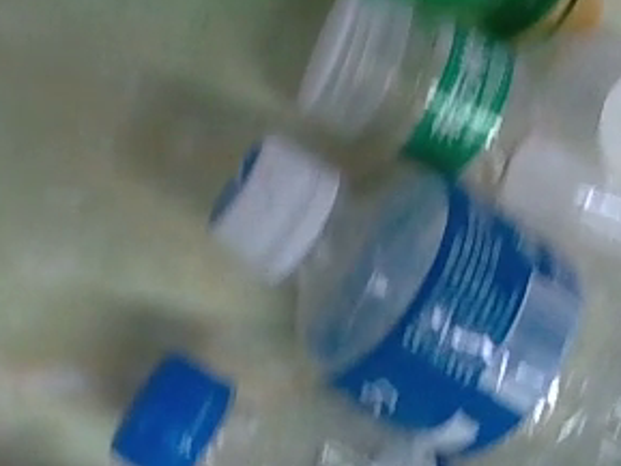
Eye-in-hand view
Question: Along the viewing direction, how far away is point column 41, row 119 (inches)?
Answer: 9 inches

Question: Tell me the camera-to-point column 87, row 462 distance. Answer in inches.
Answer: 9 inches

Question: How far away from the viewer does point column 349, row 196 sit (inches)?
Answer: 8 inches

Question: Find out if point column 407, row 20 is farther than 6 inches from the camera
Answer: yep

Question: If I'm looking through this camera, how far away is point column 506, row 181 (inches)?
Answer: 9 inches

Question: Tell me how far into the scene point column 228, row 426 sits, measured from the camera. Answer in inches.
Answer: 8 inches

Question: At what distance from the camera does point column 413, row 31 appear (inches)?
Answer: 9 inches

